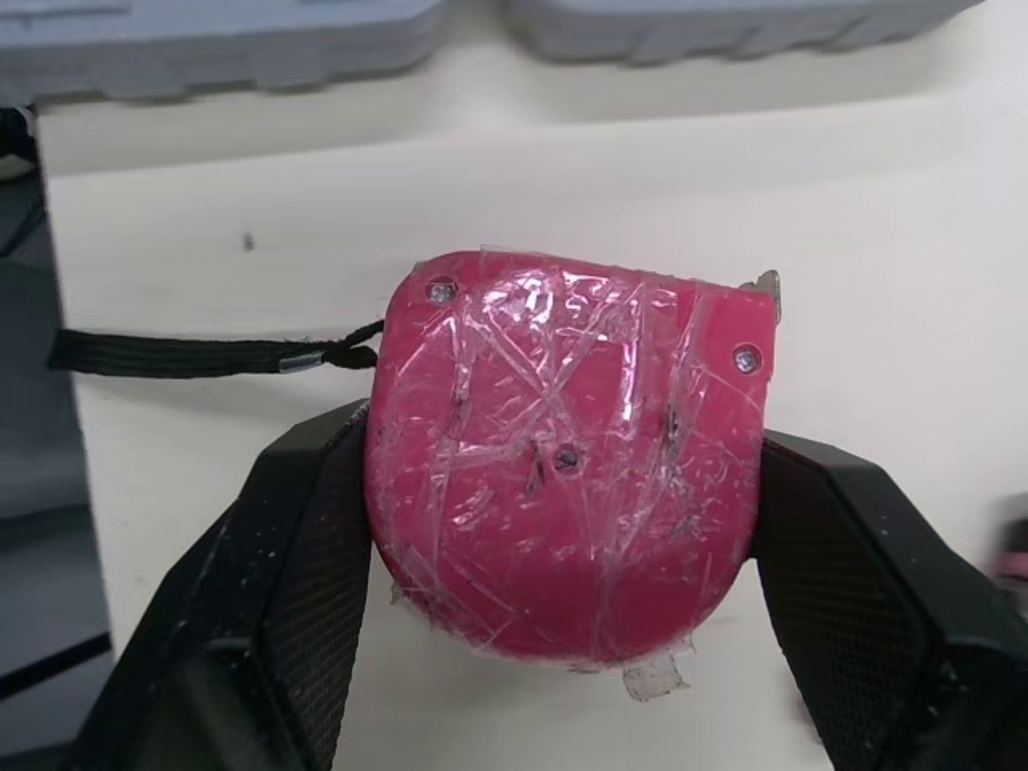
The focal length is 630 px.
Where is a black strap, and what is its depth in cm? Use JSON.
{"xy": [193, 352], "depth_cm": 11.3}
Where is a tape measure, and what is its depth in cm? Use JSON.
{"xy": [561, 466], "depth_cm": 8.3}
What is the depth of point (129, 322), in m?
0.112
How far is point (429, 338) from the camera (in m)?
0.087
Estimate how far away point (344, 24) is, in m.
0.104
